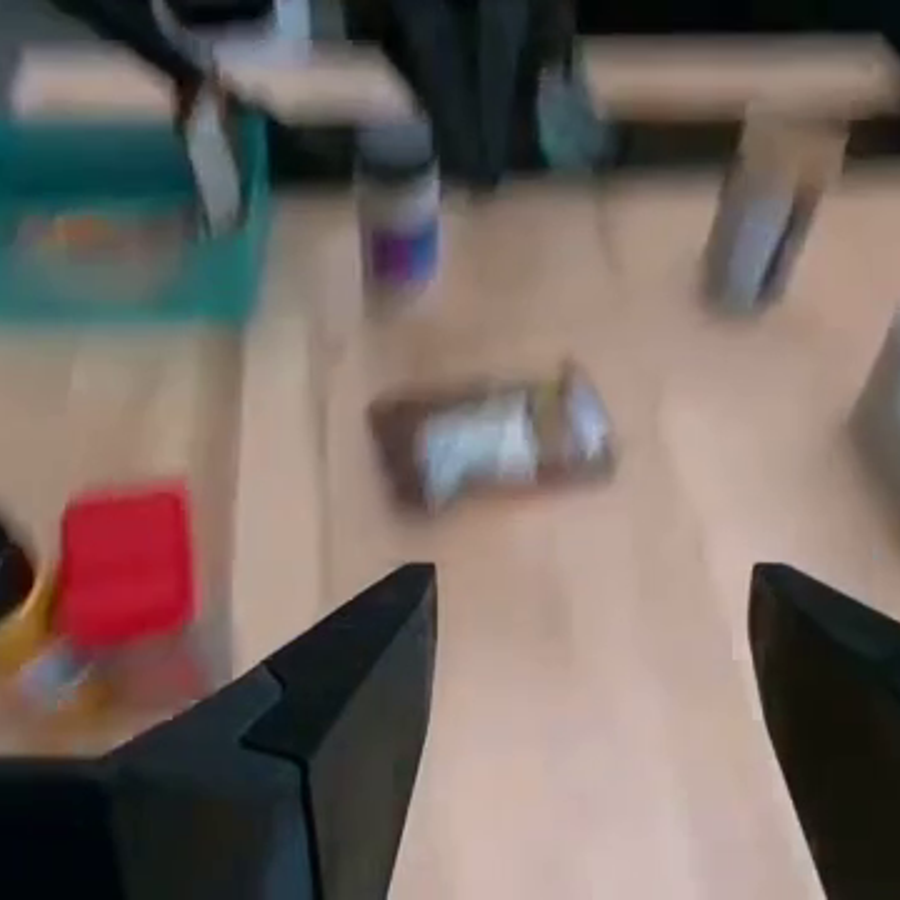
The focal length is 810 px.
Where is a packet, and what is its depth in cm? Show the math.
Location: (491, 438)
Opposite edges: (382, 458), (605, 413)
Span in pixels = sqrt((605 - 382)^2 + (458 - 413)^2) = 227 px
Physical span: about 12.3 cm
Distance from the camera = focal length * physical span / span in pixels = 810 * 12.3 / 227 = 43.9 cm
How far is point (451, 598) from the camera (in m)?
0.389
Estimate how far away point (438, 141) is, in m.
0.247
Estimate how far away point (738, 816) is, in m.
0.339
